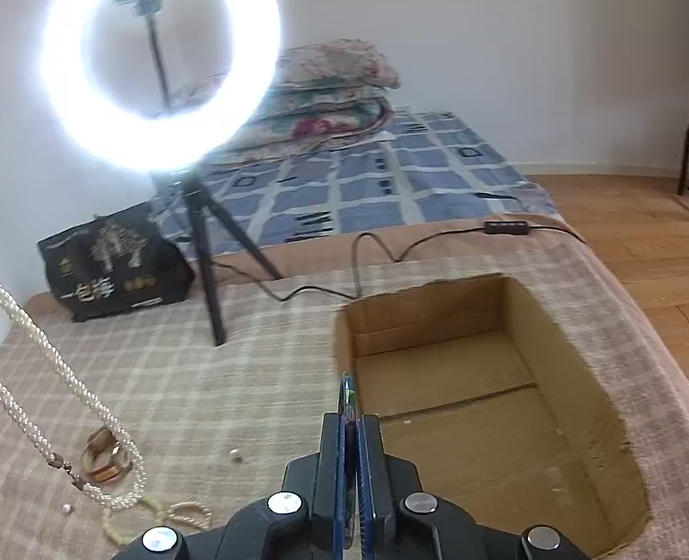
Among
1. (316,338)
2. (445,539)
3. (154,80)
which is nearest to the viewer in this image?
(445,539)

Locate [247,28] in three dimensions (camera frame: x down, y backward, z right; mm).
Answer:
(-227, -300, -85)

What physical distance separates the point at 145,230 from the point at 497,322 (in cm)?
44.6

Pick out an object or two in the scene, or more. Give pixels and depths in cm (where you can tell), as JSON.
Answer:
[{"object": "open brown cardboard box", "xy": [476, 388], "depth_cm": 31.6}, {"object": "long white pearl-bead necklace", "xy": [15, 368]}, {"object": "pink checked blanket", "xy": [223, 388], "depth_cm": 37.5}]

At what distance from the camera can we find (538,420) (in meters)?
0.277

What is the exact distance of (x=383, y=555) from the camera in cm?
6.3

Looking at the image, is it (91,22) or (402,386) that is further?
(91,22)

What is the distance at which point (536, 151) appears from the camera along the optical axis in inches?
61.02

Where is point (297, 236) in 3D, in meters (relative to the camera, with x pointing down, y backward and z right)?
(-0.074, -0.675, -0.079)

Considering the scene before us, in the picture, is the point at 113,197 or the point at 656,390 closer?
the point at 656,390

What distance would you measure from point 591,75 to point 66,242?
1.881 m

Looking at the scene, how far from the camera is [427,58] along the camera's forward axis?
138.2 cm

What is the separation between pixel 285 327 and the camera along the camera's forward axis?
44.1 cm

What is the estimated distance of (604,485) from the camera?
0.660 ft

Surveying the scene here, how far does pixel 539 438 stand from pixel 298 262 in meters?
0.394

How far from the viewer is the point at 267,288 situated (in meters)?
0.514

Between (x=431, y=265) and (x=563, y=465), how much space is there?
0.306 m

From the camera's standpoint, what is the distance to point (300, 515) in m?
0.069
